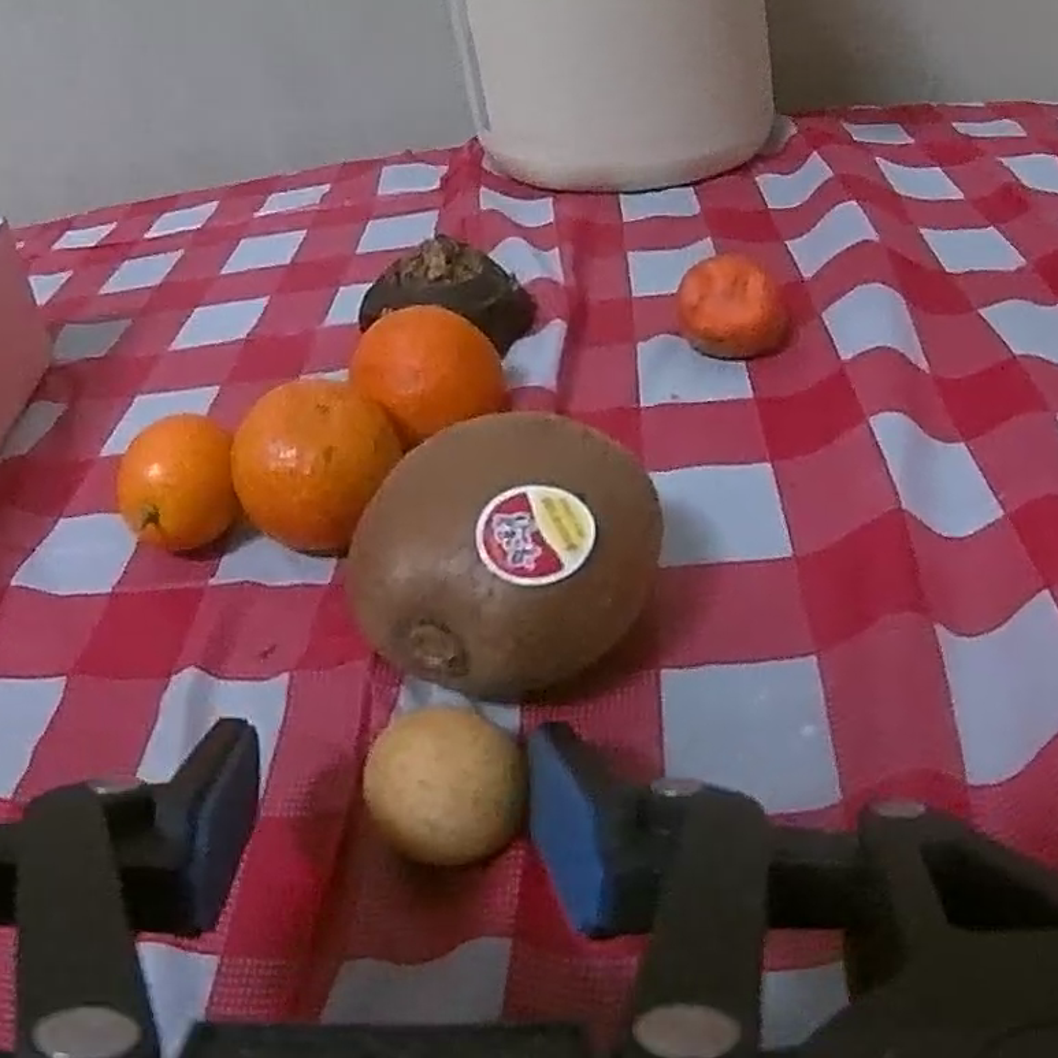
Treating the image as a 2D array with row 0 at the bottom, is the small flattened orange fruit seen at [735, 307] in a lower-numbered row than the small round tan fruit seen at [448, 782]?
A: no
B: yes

A

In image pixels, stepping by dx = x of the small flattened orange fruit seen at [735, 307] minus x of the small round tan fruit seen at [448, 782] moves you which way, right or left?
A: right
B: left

A

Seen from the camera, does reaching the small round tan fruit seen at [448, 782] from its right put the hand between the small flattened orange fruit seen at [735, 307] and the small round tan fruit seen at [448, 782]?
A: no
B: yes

B

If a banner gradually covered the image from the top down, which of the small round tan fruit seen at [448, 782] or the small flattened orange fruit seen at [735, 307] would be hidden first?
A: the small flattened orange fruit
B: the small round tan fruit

A

